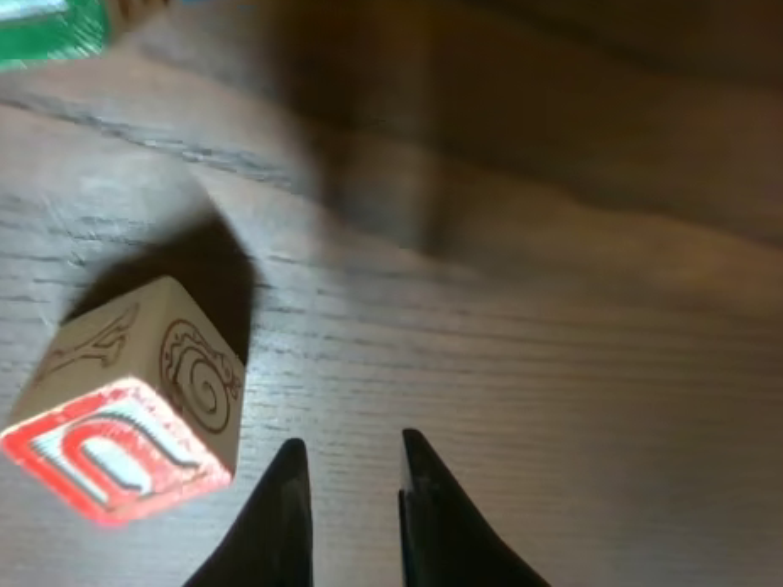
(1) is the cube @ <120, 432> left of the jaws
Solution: yes
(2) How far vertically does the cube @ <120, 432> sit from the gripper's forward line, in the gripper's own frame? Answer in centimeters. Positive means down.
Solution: -0.9
